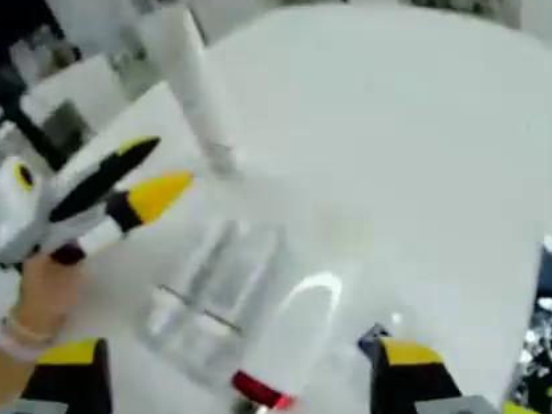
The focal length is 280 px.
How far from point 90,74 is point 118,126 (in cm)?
152.5

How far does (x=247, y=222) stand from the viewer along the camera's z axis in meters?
0.26

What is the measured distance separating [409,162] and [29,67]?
5431mm

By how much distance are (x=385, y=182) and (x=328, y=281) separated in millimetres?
110

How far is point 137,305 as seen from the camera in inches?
8.71

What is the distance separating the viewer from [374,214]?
0.758 ft

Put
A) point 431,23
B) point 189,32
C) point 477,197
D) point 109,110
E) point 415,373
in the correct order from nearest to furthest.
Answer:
point 415,373 → point 189,32 → point 477,197 → point 431,23 → point 109,110

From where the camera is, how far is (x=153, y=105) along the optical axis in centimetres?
49.3

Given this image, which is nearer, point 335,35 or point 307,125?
point 307,125

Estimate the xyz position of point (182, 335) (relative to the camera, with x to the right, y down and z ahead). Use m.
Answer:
(-0.072, 0.102, 0.198)

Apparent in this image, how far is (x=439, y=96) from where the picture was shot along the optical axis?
0.32m

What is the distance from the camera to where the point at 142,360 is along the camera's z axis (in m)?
0.19

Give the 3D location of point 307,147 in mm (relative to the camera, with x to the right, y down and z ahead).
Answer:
(35, -64, 302)

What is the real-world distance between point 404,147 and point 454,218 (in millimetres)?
96

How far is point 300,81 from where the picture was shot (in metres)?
0.41

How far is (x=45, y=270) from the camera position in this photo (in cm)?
18.2

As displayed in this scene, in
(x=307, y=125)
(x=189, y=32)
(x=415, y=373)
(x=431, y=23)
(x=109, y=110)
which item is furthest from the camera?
(x=109, y=110)

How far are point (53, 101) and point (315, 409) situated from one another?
2.07 meters

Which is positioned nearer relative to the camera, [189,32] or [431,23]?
[189,32]

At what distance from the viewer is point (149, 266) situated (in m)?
0.25

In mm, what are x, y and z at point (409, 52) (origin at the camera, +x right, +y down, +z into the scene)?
(248, -278, 414)

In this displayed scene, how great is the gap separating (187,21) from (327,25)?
1.752ft

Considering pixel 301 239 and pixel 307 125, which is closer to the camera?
pixel 301 239
